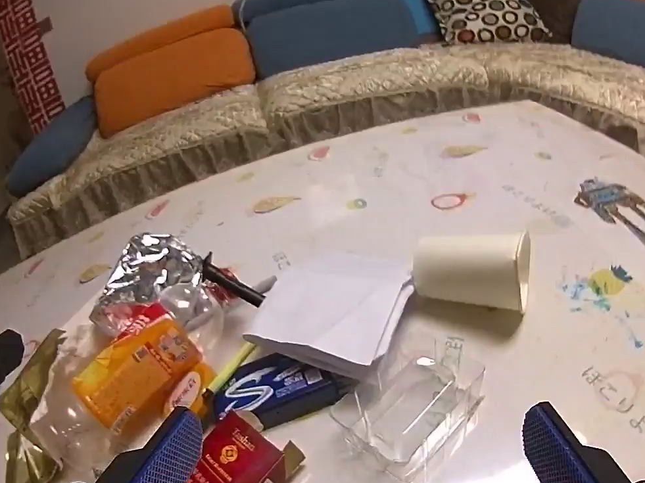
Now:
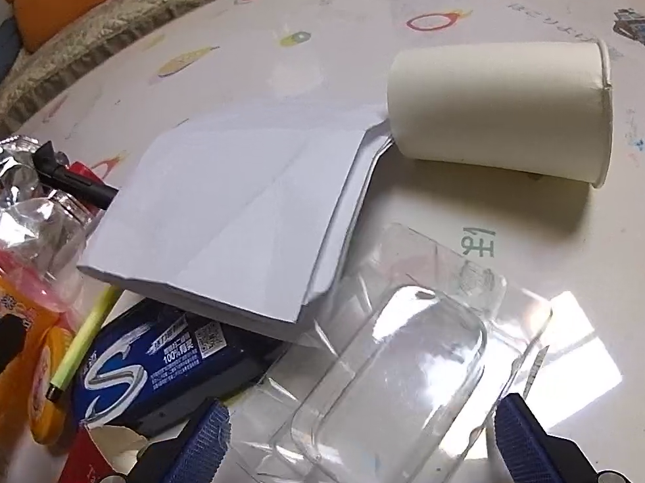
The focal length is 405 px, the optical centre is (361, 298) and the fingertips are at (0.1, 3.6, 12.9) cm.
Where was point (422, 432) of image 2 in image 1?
[423, 433]
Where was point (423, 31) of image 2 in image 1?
[441, 209]
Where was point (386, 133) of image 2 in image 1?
[412, 284]
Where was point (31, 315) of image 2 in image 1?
[189, 351]
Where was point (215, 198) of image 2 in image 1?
[325, 307]
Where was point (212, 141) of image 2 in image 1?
[319, 277]
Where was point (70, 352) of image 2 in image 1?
[220, 376]
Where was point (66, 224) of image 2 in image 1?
[201, 300]
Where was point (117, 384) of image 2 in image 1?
[251, 394]
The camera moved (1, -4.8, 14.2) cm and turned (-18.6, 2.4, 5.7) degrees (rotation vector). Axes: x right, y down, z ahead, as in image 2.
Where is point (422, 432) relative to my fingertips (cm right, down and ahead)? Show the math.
Match in image 1: (423, 433)
Lens distortion: small
Corrected for the turn = (423, 433) rotated by (18.6, -2.4, -5.7) degrees = (409, 291)
Disparity in y = 291 - 432 = -141 px
Pixels from centre = 291 - 298 = -7 px
Depth = (focal length × move down - pixels from centre × move ahead) / disparity = (405 × (-4.8) - (-7) × 14.2) / (-141) = (-1944 - (-99.4)) / (-141) = -1844.6 / (-141) = 13.1 cm
Right of the camera ≈ 2.0 cm
Down from the camera ≈ 4.5 cm
Offset = (right, down, depth) - fingertips = (2.0, 4.5, 13.1) - (0.1, 3.6, 12.9) = (1.9, 0.9, 0.2) cm
If I closed now, would that point be between the fingertips? yes
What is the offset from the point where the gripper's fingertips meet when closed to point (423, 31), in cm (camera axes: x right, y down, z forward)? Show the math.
Match in image 1: (441, 209)
Lens distortion: too large to triangulate
Depth by eye ≈ 24.9 cm
Right of the camera ≈ 4.6 cm
Down from the camera ≈ -19.7 cm
Offset = (right, down, depth) - fingertips = (4.6, -19.7, 24.9) - (0.1, 3.6, 12.9) = (4.5, -23.3, 12.0) cm
If I closed now, would that point be between the fingertips? no
